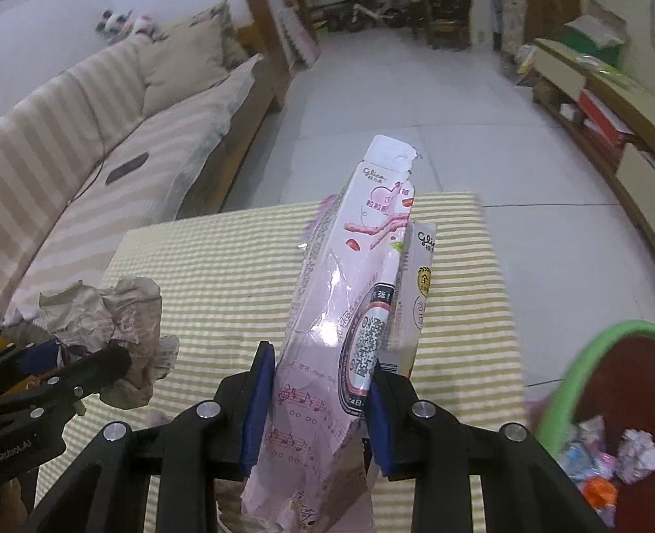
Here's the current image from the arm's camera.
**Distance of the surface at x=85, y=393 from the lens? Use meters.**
0.101m.

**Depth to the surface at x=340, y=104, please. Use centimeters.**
162.1cm.

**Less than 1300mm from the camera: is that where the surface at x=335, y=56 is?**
No.

